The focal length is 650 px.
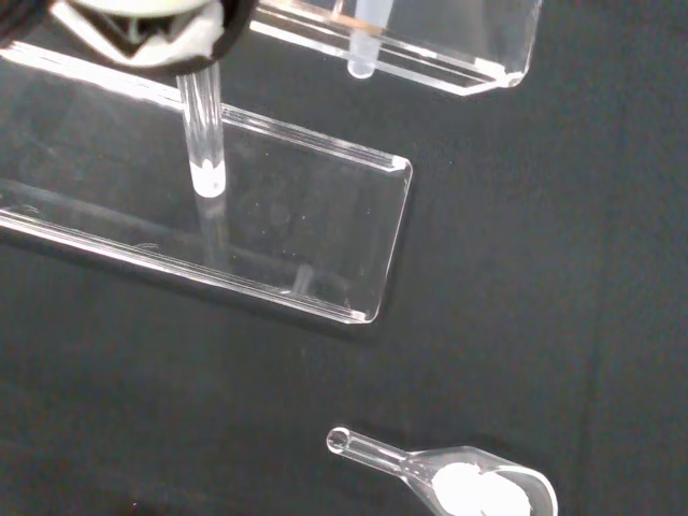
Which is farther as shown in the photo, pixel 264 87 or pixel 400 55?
pixel 264 87

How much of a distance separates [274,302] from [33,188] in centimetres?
12.9

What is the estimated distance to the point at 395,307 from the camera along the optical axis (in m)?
0.330

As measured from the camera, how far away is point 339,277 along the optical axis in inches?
12.99

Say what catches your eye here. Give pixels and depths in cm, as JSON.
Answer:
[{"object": "scoop", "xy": [473, 489], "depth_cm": 29.5}, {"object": "base plate", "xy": [291, 230], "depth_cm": 33.5}]

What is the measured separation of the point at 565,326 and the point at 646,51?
0.199 m

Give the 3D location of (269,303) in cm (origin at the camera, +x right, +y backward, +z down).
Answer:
(-3.8, -32.0, 2.2)

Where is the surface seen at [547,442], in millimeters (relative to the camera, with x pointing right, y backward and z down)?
(96, -317, 88)

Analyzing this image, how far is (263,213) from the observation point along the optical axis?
33.6 centimetres

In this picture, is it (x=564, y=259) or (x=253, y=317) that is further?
(x=564, y=259)

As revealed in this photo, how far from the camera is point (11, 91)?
1.114 feet

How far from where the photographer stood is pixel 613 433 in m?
0.324

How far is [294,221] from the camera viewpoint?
13.28 inches

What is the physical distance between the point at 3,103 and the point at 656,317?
0.355 metres

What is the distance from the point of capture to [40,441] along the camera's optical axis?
11.12 inches

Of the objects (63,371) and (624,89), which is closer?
(63,371)

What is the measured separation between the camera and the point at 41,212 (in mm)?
319

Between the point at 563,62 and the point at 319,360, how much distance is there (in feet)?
0.791
